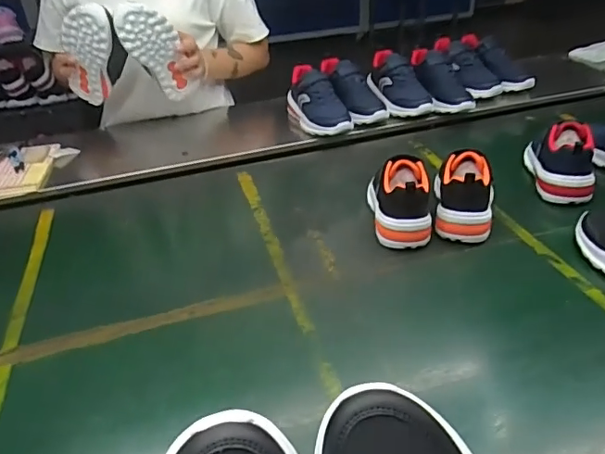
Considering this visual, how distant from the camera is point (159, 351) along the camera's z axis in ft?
2.05

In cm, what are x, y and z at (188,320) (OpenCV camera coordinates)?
(-14.6, 11.9, 66.3)

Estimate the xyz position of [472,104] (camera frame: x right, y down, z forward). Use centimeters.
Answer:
(35.6, -25.8, 109.5)

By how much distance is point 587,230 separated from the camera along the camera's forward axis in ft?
2.34

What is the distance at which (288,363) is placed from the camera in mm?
590

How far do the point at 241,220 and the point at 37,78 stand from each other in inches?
50.45

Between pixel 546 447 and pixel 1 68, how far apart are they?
79.75 inches

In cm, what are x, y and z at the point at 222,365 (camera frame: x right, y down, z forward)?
(-9.3, 16.1, 60.3)

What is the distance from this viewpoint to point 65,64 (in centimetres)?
99.6

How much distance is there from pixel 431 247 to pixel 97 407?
481mm

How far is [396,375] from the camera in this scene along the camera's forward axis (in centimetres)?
55.7

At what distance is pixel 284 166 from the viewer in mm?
1037

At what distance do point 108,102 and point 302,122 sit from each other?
18.97 inches

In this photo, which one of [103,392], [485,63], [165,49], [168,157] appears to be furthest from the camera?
[485,63]

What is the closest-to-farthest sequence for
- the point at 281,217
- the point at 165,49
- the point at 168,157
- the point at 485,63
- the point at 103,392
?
the point at 103,392
the point at 281,217
the point at 165,49
the point at 168,157
the point at 485,63

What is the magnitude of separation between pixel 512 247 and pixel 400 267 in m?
0.17

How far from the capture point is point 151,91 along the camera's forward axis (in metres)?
1.12

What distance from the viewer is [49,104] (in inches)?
75.88

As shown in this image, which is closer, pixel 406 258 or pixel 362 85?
pixel 406 258

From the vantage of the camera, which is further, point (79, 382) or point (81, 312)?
point (81, 312)

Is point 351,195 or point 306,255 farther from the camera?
point 351,195

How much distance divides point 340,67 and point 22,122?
1388mm

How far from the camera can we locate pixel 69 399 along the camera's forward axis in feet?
1.83
